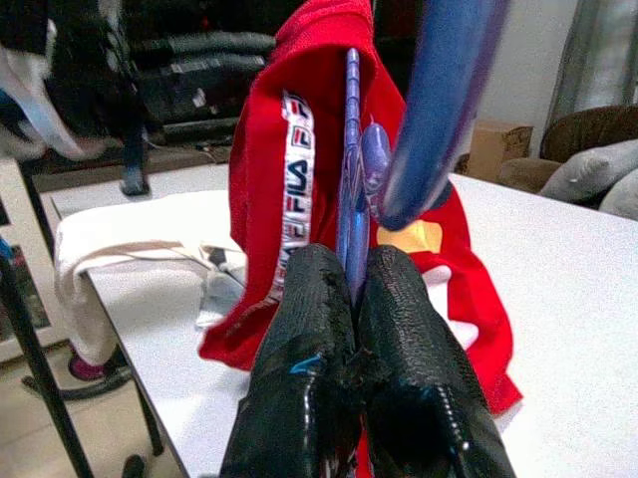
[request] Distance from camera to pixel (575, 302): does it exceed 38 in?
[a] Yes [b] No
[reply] b
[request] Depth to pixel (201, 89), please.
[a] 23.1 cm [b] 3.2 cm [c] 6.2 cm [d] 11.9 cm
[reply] a
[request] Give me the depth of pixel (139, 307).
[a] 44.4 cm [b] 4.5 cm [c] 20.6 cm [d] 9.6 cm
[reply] a
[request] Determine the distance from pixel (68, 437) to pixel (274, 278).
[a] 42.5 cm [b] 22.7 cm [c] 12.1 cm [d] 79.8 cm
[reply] d
